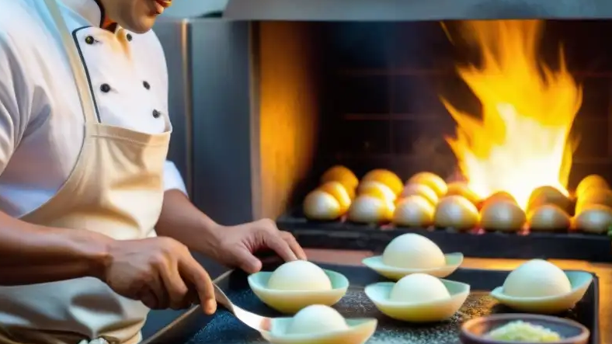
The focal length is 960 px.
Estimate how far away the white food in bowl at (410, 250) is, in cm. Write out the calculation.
Edges: (382, 254), (444, 256)
Actual span ≈ 10.8 cm
Apparent span = sqrt((444 - 382)^2 + (256 - 254)^2) = 62 px
Depth = focal length * actual span / apparent span = 960 * 10.8 / 62 = 167.2 cm
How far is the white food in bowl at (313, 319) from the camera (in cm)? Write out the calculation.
Edges: (287, 330), (347, 325)
Actual span ≈ 8.2 cm
Apparent span = sqrt((347 - 287)^2 + (330 - 325)^2) = 60 px
Depth = focal length * actual span / apparent span = 960 * 8.2 / 60 = 131.2 cm
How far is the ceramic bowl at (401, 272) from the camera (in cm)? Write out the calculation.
Edges: (362, 262), (463, 259)
Actual span ≈ 17.3 cm
Apparent span = sqrt((463 - 362)^2 + (262 - 259)^2) = 101 px
Depth = focal length * actual span / apparent span = 960 * 17.3 / 101 = 164.4 cm
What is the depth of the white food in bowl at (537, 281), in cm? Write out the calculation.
Edges: (502, 285), (571, 285)
Actual span ≈ 10.5 cm
Apparent span = 571 - 502 = 69 px
Depth = focal length * actual span / apparent span = 960 * 10.5 / 69 = 146.1 cm
